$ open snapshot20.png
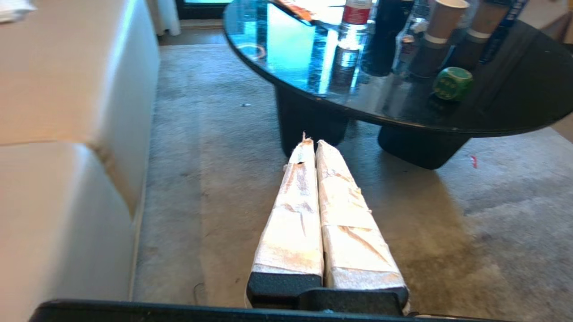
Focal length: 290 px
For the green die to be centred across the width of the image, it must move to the left.
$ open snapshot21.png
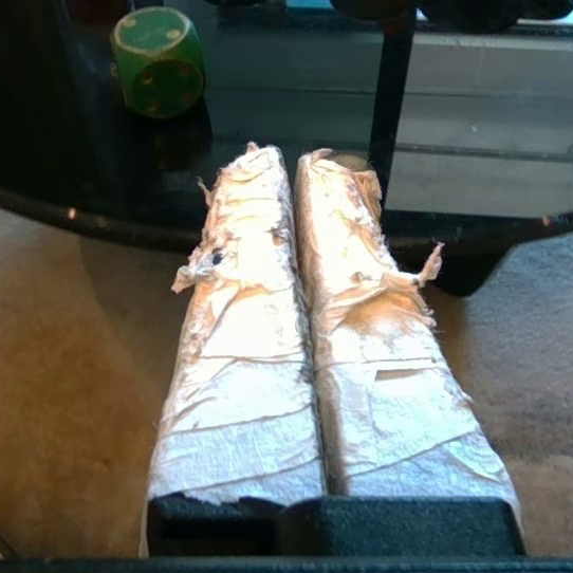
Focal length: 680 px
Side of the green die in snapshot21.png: left.
